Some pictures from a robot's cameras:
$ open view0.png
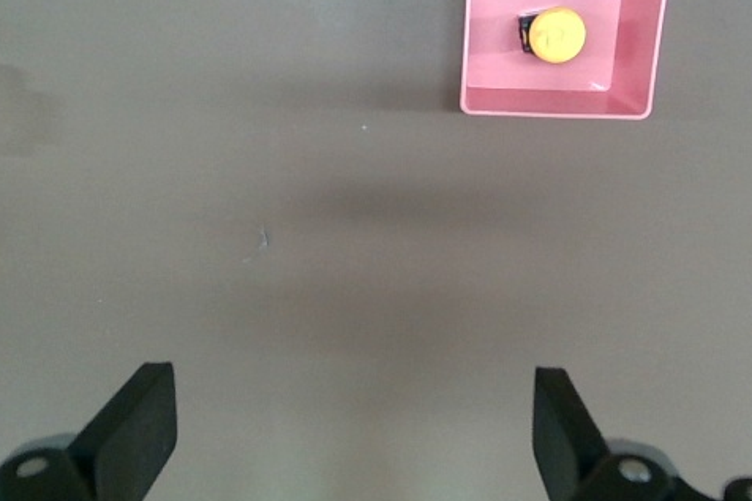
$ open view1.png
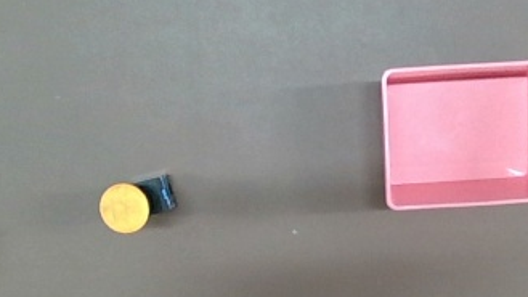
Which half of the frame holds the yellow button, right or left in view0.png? right
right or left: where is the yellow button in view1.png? left
